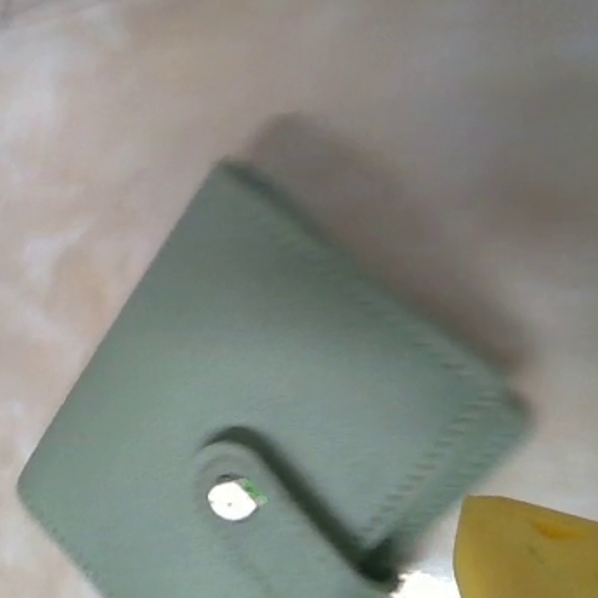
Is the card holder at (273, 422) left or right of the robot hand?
Right, as far as I can tell.
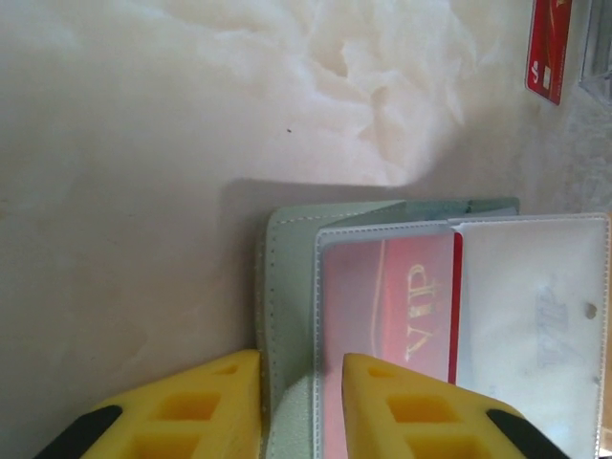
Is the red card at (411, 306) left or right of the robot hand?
Right, as far as I can tell.
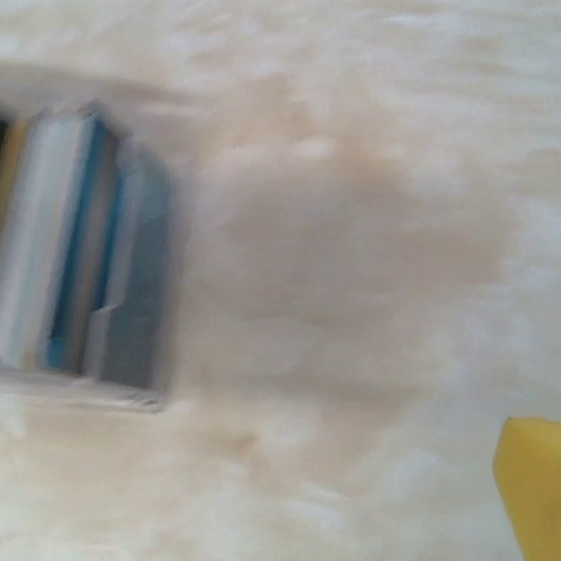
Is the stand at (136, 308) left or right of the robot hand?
Left, as far as I can tell.
